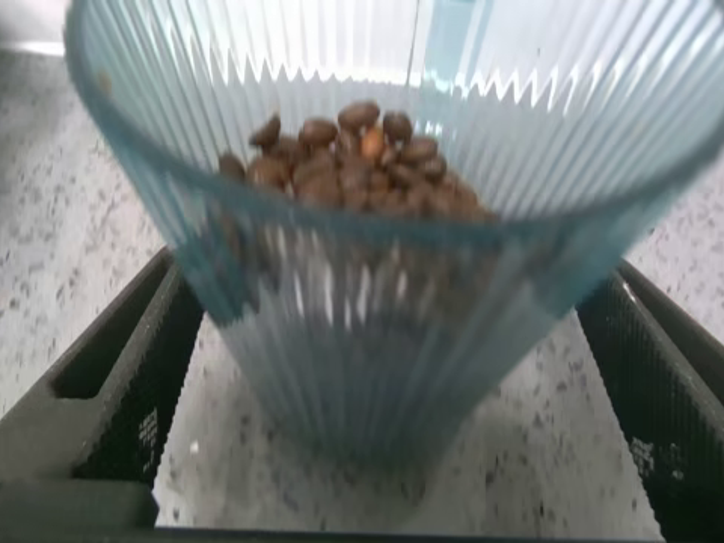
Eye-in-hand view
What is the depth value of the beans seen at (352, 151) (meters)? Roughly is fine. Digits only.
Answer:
0.12
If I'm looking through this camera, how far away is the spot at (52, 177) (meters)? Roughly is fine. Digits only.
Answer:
0.19
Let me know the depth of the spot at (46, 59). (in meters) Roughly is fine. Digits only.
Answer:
0.23
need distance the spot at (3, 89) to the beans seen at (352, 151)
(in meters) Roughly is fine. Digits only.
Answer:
0.20
